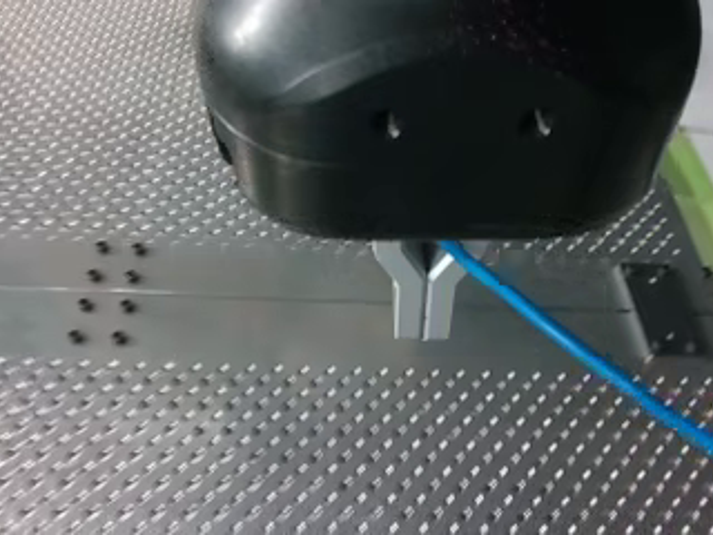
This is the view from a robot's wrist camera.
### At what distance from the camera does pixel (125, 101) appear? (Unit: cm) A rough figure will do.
approximately 70cm

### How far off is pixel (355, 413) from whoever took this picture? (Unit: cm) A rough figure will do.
approximately 49cm

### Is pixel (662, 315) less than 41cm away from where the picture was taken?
no

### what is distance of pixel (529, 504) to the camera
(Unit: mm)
approximately 454mm

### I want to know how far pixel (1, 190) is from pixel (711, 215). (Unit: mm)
approximately 661mm

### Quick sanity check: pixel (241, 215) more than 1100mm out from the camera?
no

